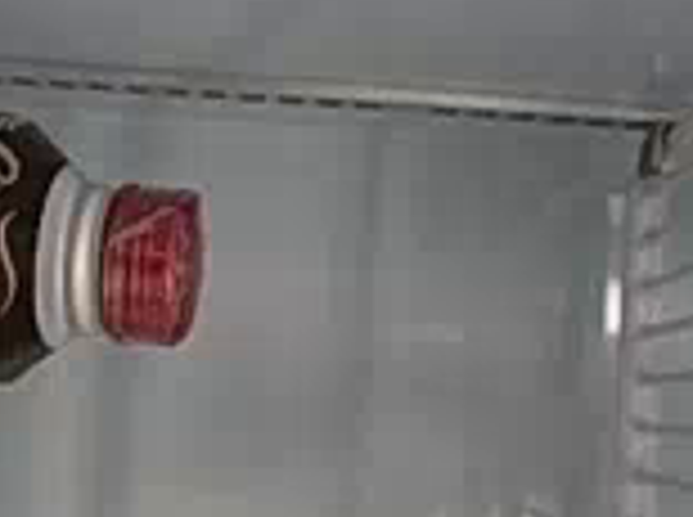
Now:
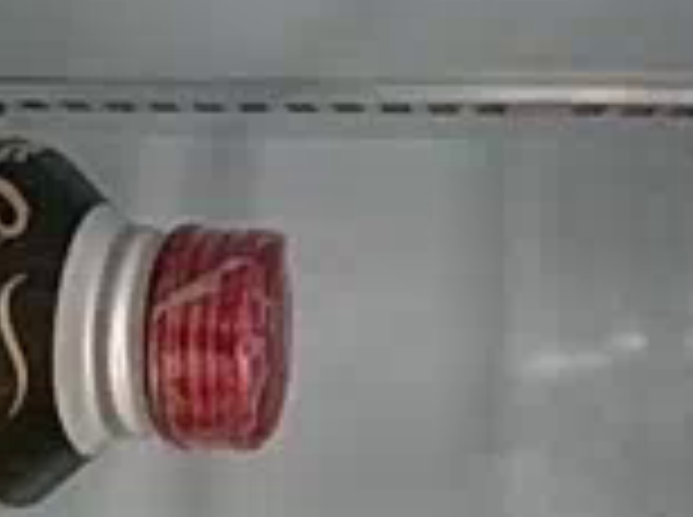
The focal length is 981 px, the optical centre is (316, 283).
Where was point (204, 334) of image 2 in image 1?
[143, 260]
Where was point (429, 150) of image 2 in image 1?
[319, 135]
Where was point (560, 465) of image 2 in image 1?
[411, 395]
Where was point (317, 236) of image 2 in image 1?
[226, 197]
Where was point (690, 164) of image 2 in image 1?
[526, 158]
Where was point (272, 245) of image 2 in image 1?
[192, 199]
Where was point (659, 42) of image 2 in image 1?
[495, 63]
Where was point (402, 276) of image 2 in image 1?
[292, 238]
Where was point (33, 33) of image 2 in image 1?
out of view
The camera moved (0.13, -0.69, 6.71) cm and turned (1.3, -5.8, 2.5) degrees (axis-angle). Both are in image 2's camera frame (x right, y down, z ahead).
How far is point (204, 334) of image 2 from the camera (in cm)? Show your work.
In image 1: (143, 260)
Lens distortion: small
Without the rotation = (143, 260) rotated by (-1.3, 5.8, -2.5) degrees = (244, 288)
Disparity in y = 288 - 334 = -46 px
Pixels from centre = 288 - 283 = 5 px
Depth = (focal length * move down - pixels from centre * move ahead) / disparity = (981 * (-0.69) - 5 * 6.71) / (-46) = (-676.89 - 33.55) / (-46) = -710.44 / (-46) = 15.4 cm
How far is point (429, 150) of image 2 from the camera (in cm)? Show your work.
In image 1: (319, 135)
Lens distortion: small
Without the rotation = (319, 135) rotated by (-1.3, 5.8, -2.5) degrees = (412, 155)
Disparity in x = 412 - 429 = -17 px
Pixels from centre = 412 - 316 = 96 px
Depth = (focal length * move right - pixels from centre * move ahead) / disparity = (981 * 0.13 - 96 * 6.71) / (-17) = (127.53 - 644.16) / (-17) = -516.63 / (-17) = 30.4 cm
